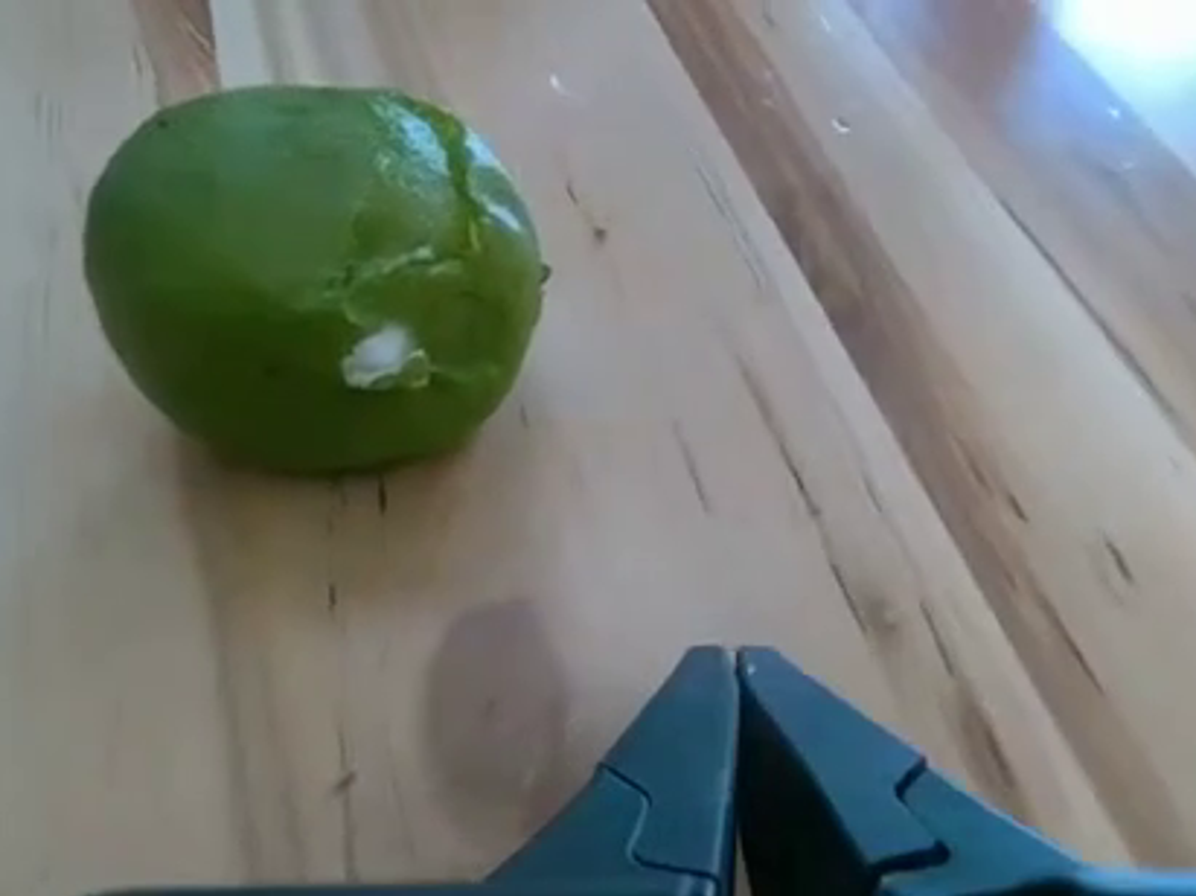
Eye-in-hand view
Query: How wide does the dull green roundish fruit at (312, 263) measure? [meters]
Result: 0.053 m
